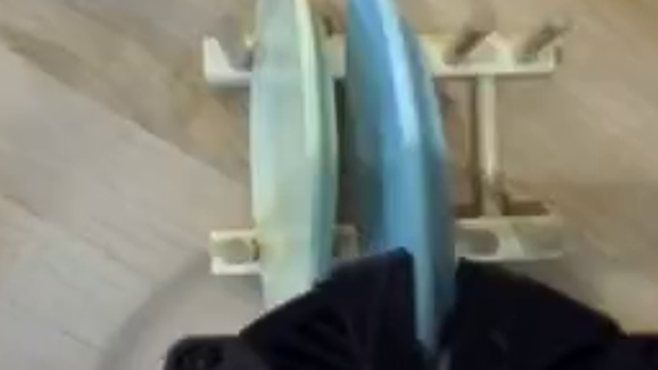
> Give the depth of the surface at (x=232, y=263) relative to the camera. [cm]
Close to 33.2 cm.
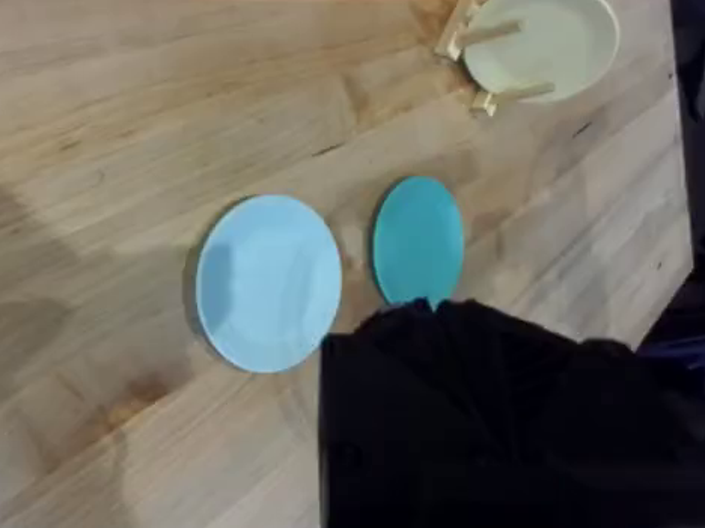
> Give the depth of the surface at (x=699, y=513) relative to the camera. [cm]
Close to 10.5 cm.
